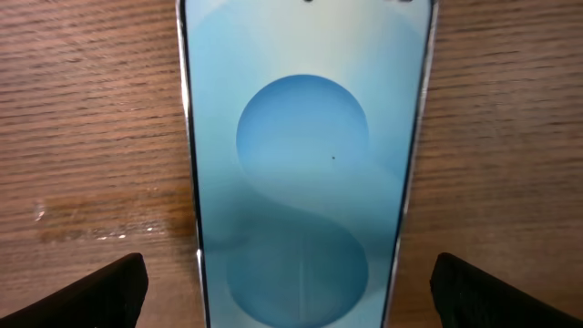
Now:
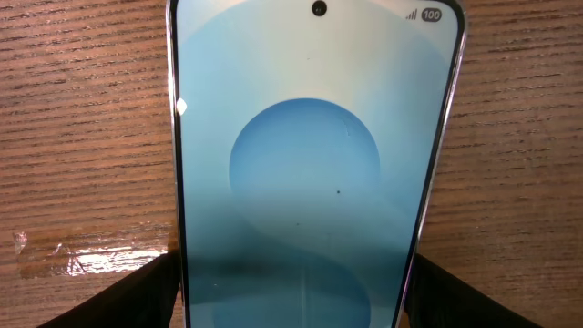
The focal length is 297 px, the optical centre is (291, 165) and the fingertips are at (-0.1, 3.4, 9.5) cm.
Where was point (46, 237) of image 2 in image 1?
[62, 204]
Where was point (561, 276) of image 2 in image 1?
[528, 237]
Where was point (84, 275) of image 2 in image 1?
[97, 240]
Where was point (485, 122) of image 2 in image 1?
[457, 95]
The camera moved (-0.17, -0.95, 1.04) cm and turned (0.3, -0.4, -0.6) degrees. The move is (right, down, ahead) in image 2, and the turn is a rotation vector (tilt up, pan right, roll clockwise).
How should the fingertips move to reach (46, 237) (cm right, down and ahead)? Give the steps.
Same point in image 1: (62, 204)
Lens distortion: small
Without the rotation = (62, 204) rotated by (-0.3, 0.4, 0.6) degrees = (65, 203)
Parallax in y = 203 - 237 = -34 px
Pixels from centre = 203 - 165 = 38 px
Depth = (focal length * move down - pixels from centre * move ahead) / parallax = (297 * (-0.95) - 38 * 1.04) / (-34) = (-282.15 - 39.52) / (-34) = -321.67 / (-34) = 9.5 cm
Right of the camera ~ -8.0 cm
Down from the camera ~ 2.3 cm
From the fingertips = (right, down, depth) - fingertips = (-8.0, 2.3, 9.5) - (-0.1, 3.4, 9.5) = (-7.9, -1.1, 0.0) cm
Between the fingers? no
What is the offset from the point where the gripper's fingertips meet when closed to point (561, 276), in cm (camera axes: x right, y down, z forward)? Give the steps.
Same point in image 1: (528, 237)
Lens distortion: small
Without the rotation = (528, 237) rotated by (-0.3, 0.4, 0.6) degrees = (531, 242)
Parallax in y = 242 - 276 = -34 px
Pixels from centre = 242 - 165 = 77 px
Depth = (focal length * move down - pixels from centre * move ahead) / parallax = (297 * (-0.95) - 77 * 1.04) / (-34) = (-282.15 - 80.08) / (-34) = -362.23 / (-34) = 10.7 cm
Right of the camera ~ 9.9 cm
Down from the camera ~ 4.0 cm
From the fingertips = (right, down, depth) - fingertips = (9.9, 4.0, 10.7) - (-0.1, 3.4, 9.5) = (10.0, 0.6, 1.2) cm
Between the fingers? no
